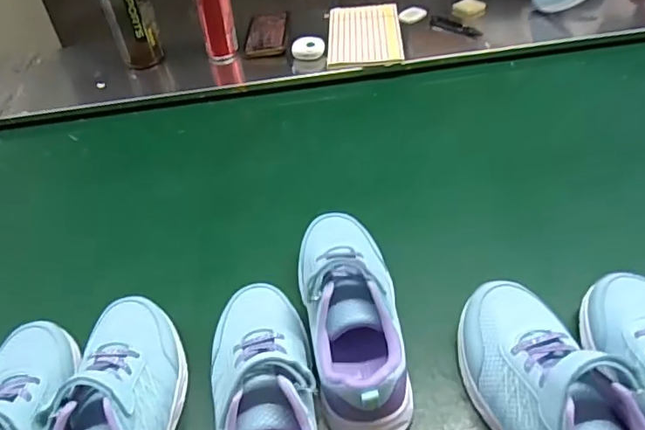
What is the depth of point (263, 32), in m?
0.944
